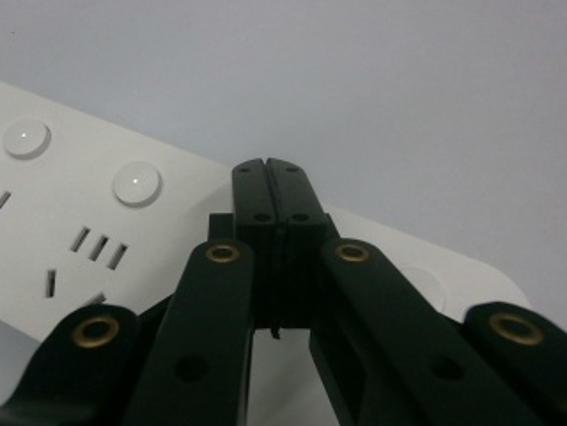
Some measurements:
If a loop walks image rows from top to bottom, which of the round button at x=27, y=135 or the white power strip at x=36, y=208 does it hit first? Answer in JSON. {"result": "the round button"}
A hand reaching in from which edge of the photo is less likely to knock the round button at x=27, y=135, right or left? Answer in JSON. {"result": "right"}
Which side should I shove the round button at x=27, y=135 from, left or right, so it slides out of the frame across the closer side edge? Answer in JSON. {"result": "right"}
